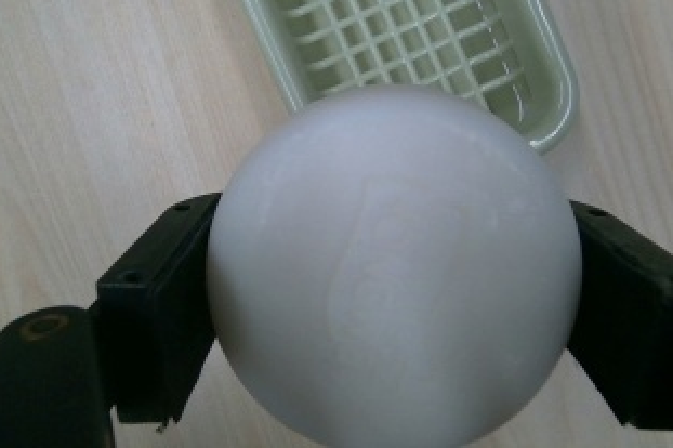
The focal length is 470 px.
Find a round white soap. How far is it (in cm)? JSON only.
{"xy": [394, 247], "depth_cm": 6.9}
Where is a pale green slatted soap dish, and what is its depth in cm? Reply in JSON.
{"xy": [384, 5], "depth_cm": 16.0}
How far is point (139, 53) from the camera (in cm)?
17.7
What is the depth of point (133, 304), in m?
0.064
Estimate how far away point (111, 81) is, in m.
0.178
